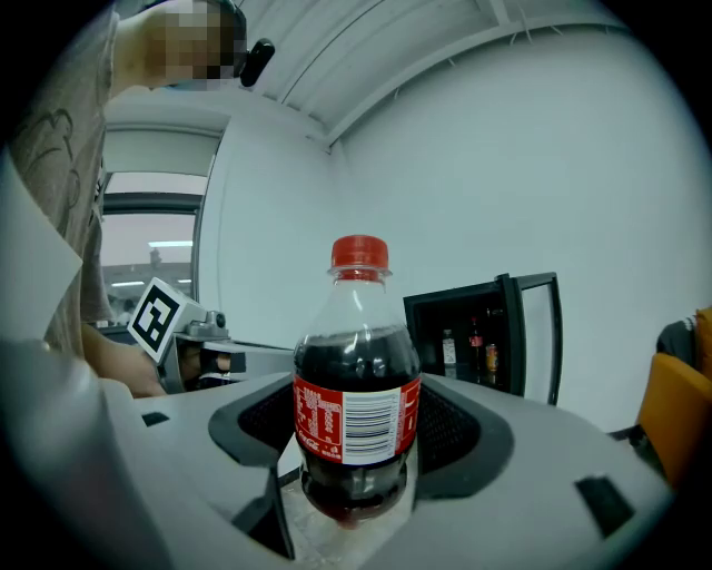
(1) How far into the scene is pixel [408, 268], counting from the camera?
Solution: About 100.2 cm from the camera.
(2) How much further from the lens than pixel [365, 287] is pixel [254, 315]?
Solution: by 68.3 cm
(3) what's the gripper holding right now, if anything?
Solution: it looks like it has a bottle of cola between its jaws.
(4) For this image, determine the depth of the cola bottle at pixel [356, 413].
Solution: About 6.5 cm from the camera.
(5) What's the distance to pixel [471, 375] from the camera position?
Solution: 64.4 cm from the camera.
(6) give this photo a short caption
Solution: fisheye gripper view in a white-walled room
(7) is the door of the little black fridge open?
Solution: yes, it's open
